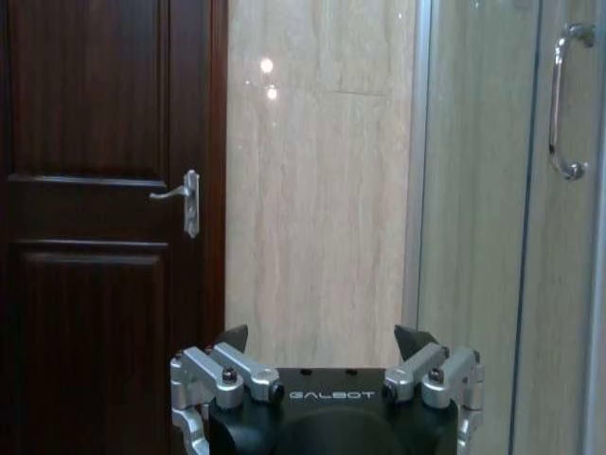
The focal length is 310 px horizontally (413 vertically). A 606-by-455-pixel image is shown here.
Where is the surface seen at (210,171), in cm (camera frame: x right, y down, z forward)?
(-25.0, -11.6, 78.3)

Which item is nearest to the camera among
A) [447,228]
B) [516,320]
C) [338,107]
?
[516,320]

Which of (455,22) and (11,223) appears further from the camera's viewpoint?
(11,223)

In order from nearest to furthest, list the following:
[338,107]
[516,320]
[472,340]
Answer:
1. [516,320]
2. [472,340]
3. [338,107]

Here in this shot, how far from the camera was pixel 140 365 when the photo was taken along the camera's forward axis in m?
0.903

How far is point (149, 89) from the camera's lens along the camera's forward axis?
870mm

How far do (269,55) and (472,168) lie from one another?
0.540m

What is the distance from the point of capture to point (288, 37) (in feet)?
2.650

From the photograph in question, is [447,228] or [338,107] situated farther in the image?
[338,107]

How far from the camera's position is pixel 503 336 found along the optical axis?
531 mm

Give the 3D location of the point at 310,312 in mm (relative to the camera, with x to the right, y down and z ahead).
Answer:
(7, 168, 839)

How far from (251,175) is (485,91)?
1.828 ft

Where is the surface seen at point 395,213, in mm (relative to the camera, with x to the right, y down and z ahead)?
(245, -36, 852)

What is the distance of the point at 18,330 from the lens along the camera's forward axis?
0.864m

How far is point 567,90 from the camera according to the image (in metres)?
0.425

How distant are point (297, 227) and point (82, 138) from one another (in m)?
0.646

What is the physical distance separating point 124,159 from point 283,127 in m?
0.473

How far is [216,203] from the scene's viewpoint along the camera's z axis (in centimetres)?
78.6

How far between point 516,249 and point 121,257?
97.0 centimetres

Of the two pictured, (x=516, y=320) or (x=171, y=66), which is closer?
(x=516, y=320)

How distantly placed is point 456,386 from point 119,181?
3.195 ft

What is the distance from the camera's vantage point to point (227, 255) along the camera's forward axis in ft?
2.670

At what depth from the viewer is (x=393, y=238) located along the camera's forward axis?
855 mm
